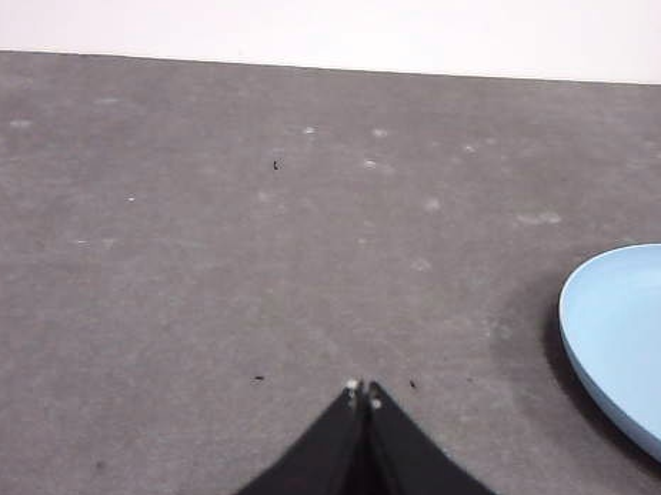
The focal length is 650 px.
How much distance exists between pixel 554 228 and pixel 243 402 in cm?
27.2

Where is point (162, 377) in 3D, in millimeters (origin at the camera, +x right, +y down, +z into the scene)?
(-78, 61, 305)

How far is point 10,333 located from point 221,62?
1.628ft

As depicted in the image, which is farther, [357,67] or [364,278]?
[357,67]

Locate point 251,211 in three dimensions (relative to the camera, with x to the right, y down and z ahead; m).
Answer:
(-0.054, -0.024, 0.451)

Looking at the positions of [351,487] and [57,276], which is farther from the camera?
[57,276]

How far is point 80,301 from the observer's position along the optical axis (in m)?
0.35

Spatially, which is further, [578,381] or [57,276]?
[57,276]

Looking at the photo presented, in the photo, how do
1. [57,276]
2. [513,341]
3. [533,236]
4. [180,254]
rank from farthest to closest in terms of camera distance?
[533,236] → [180,254] → [57,276] → [513,341]

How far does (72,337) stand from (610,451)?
0.851 ft

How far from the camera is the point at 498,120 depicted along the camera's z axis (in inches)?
25.44

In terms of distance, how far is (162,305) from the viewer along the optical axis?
1.157ft

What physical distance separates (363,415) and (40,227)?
1.173 ft

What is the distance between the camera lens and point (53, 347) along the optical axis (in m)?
0.32

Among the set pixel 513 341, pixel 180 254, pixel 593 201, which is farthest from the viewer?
pixel 593 201

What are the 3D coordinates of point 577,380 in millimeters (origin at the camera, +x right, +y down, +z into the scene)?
(124, 67, 319)

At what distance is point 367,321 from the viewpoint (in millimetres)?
351

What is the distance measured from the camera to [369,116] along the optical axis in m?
0.64

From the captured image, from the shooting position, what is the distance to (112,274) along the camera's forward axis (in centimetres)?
37.6

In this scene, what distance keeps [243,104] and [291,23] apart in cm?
15.8

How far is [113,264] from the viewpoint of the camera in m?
0.38

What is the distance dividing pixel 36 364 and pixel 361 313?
16.3cm

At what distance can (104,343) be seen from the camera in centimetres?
32.4
